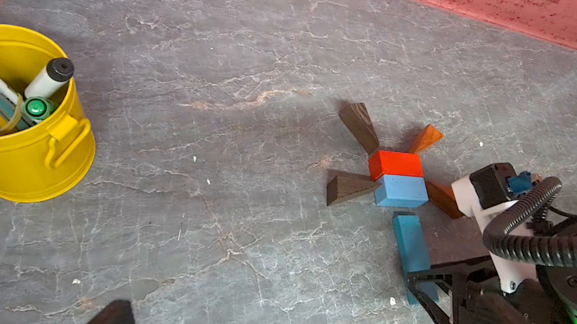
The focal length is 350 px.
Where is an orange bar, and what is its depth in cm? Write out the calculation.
Pixel: (399, 164)
Opposite edges: (369, 166), (420, 162)
Size in the image = √((420 - 369)² + (166 - 162)²) = 51 px
True size ≈ 6.6 cm
Distance from the camera = focal length × true size / size in the image = 350 × 6.6 / 51 = 45.3 cm
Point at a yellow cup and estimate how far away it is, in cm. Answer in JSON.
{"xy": [30, 164], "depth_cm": 26.0}
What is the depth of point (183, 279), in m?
0.323
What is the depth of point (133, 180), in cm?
34.9
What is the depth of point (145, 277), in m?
0.313
